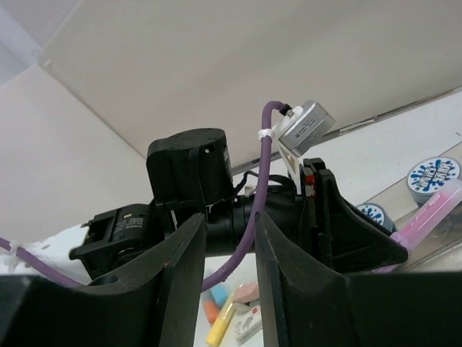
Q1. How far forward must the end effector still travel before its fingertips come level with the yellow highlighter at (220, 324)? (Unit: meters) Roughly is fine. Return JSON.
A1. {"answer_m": 0.07}

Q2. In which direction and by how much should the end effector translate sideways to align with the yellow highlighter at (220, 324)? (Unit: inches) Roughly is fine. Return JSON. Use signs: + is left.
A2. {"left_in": 1}

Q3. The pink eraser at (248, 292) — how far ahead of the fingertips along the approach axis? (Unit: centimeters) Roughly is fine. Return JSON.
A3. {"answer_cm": 10}

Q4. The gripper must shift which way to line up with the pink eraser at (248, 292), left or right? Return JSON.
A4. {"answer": "right"}

